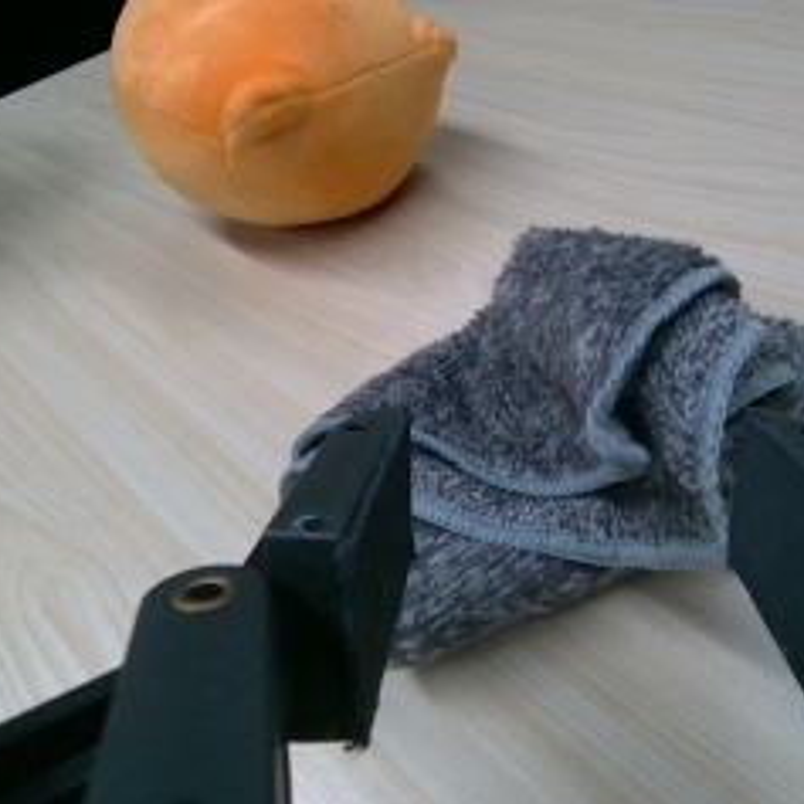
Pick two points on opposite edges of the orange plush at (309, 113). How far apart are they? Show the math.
Physical span ≈ 12.5 cm
Edges: (120, 113), (435, 113)
Apparent span = 435 − 120 = 315 px
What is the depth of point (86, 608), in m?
0.211
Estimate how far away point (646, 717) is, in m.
0.162
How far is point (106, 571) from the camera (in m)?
0.219
